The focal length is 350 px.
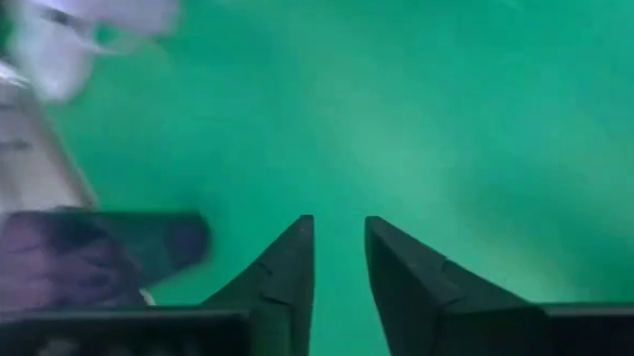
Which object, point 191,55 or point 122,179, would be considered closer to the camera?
point 191,55

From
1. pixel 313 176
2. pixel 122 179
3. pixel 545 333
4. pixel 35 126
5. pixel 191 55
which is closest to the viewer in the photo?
pixel 545 333

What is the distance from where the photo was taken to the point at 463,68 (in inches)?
10.01

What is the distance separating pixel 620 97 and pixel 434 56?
0.385 ft

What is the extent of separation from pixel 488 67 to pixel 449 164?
2.89 inches

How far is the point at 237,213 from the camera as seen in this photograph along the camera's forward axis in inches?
14.00

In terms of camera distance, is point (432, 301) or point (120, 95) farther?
point (120, 95)

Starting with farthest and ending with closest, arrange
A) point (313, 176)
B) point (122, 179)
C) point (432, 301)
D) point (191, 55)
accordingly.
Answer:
point (122, 179) → point (191, 55) → point (313, 176) → point (432, 301)

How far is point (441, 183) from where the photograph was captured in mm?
261

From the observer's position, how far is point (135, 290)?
293mm

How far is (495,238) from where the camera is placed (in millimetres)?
244

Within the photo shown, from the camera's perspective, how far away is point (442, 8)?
0.262 m

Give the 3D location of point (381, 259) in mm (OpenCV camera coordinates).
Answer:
(17, 21, 90)

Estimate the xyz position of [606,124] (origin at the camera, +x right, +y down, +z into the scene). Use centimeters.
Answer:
(17.9, -3.3, 21.5)

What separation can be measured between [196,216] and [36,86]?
0.405 metres

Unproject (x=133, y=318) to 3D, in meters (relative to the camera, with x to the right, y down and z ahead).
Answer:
(-0.017, 0.013, 0.033)

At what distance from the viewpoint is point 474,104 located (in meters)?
0.251

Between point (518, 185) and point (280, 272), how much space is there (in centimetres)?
22.2

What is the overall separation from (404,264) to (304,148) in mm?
248

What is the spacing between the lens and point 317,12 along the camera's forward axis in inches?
12.33

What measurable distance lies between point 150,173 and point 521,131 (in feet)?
1.269

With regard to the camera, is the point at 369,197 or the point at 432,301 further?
the point at 369,197

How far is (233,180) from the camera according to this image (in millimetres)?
358
